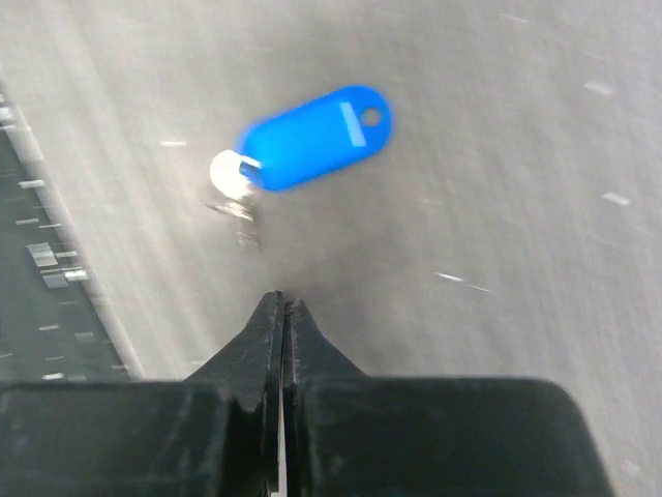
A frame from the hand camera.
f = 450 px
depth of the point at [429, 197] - 14.5 cm
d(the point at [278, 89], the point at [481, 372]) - 11.6 cm
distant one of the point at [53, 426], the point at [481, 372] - the point at [481, 372]
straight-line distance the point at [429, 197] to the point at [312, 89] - 4.9 cm
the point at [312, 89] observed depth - 13.6 cm
